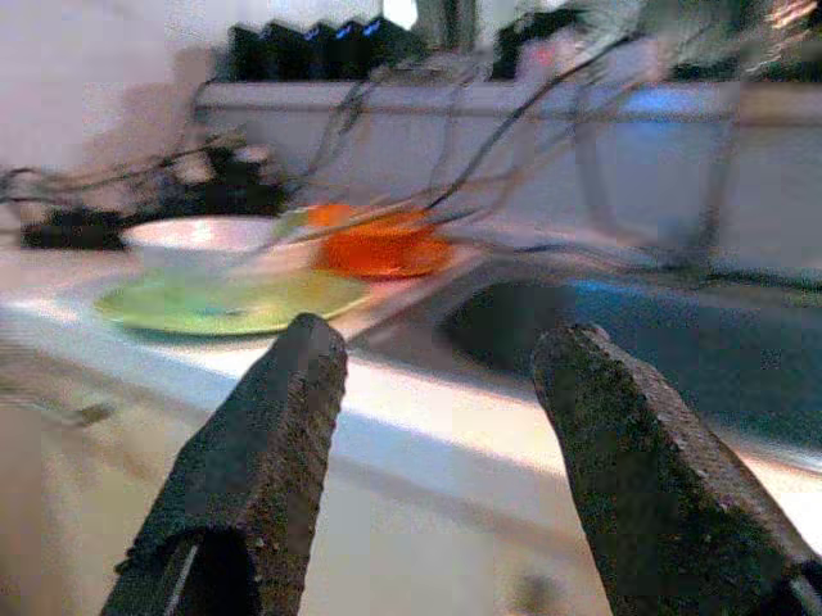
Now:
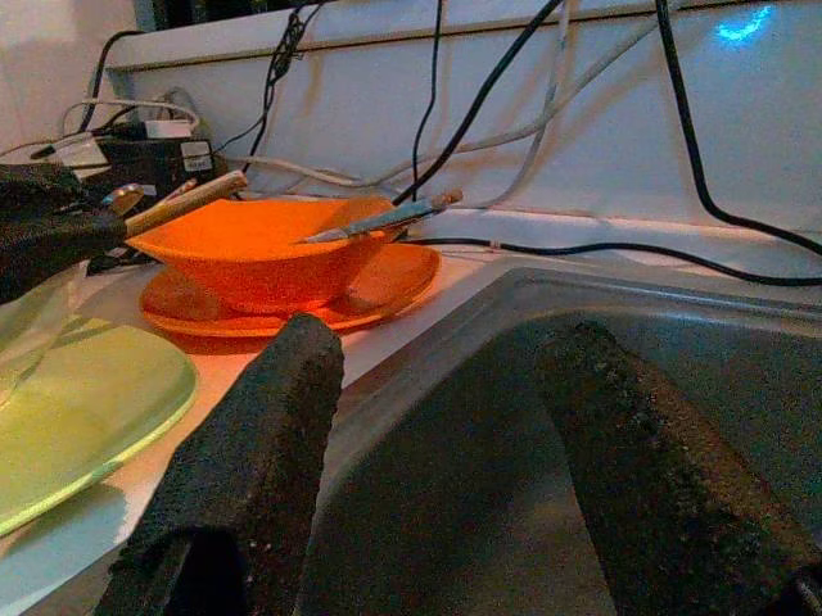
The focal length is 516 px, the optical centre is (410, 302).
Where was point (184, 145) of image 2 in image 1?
[261, 167]
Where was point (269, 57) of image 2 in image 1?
[328, 111]
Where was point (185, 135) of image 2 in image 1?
[262, 160]
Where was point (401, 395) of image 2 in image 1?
[450, 302]
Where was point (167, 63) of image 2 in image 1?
[245, 106]
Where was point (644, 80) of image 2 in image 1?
[570, 151]
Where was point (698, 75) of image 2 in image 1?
[598, 152]
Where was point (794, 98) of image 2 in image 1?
[645, 169]
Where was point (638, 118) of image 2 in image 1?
[567, 172]
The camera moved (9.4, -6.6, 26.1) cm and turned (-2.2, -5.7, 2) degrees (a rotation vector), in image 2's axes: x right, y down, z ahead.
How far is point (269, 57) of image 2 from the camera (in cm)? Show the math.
Match in image 1: (328, 111)
Lens distortion: small
With the camera's turn undone = (328, 111) rotated by (2.2, 5.7, -2) degrees = (372, 93)
Shift in x = 372 − 269 = 103 px
Pixels from centre = 372 − 410 = -38 px
Depth = (focal length × move right − pixels from centre × move ahead) ÷ shift = (516 × 9.4 − (-38) × 26.1) ÷ 103 = (4850.4 − (-991.8)) ÷ 103 = 5842.2 ÷ 103 = 56.7 cm
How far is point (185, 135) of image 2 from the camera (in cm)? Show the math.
Match in image 1: (262, 160)
Lens distortion: small
With the camera's turn undone = (262, 160) rotated by (2.2, 5.7, -2) degrees = (310, 146)
Shift in x = 310 − 185 = 125 px
Pixels from centre = 310 − 410 = -100 px
Depth = (focal length × move right − pixels from centre × move ahead) ÷ shift = (516 × 9.4 − (-100) × 26.1) ÷ 125 = (4850.4 − (-2610)) ÷ 125 = 7460.4 ÷ 125 = 59.7 cm
